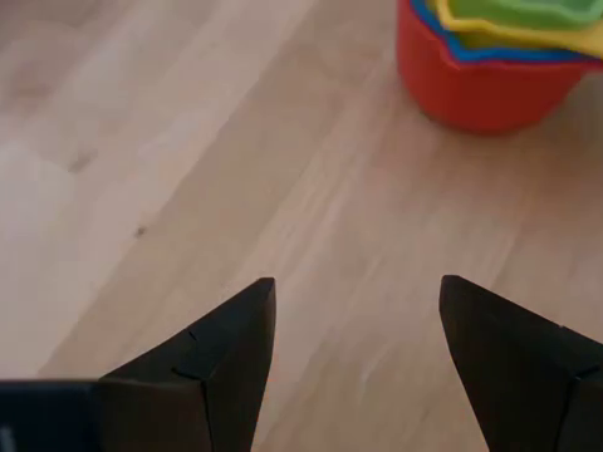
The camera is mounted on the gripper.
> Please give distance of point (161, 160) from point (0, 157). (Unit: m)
A straight line from point (161, 160) to point (0, 157) would be 0.085m long.
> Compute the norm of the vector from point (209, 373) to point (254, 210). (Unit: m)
The Euclidean distance from point (209, 373) to point (254, 210) measures 0.124m.
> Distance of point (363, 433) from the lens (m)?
The distance from the camera to point (363, 433) comes out to 0.147m.
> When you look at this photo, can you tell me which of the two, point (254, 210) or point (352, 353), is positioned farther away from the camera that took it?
Of point (254, 210) and point (352, 353), the one with the larger depth is point (254, 210).
